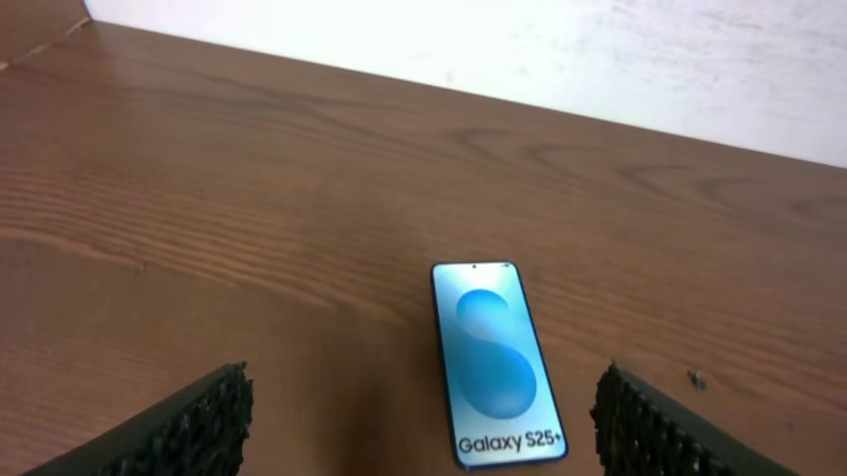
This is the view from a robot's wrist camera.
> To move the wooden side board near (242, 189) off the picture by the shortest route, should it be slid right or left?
left
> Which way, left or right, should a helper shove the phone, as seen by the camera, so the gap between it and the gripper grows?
right
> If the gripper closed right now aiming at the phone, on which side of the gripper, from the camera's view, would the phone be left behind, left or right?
right
